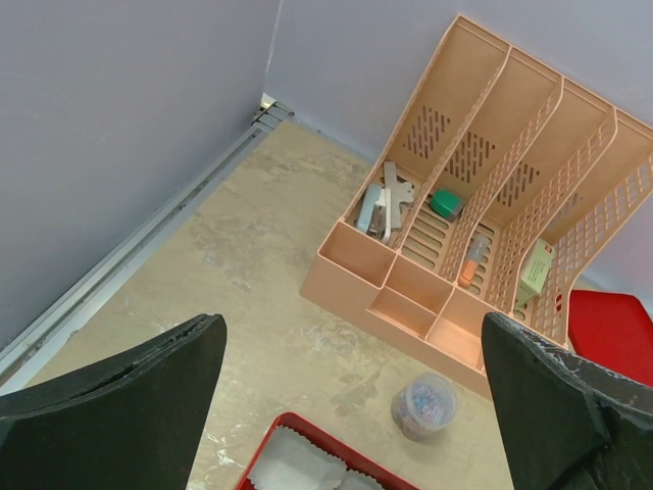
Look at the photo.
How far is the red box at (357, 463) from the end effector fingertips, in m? 0.326 meters
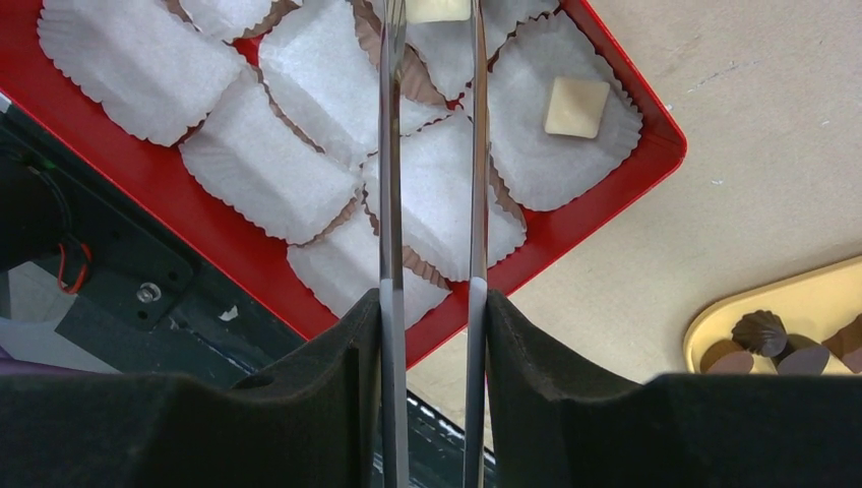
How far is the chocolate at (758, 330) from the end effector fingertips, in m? 0.238 meters
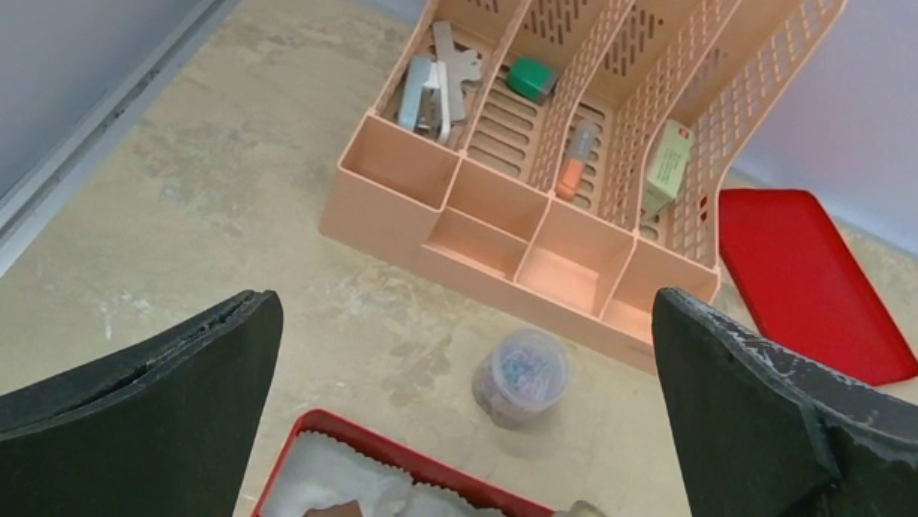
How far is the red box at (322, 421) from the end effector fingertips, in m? 0.304 meters
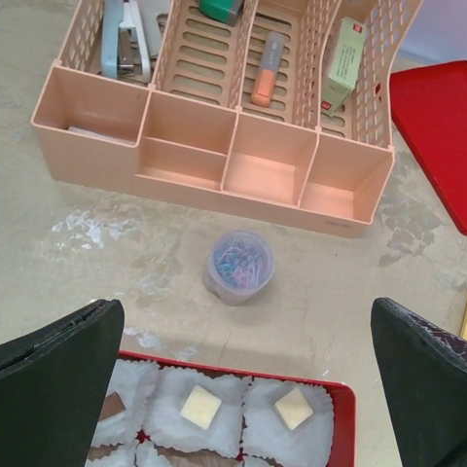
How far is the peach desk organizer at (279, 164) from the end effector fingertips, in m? 0.322 meters
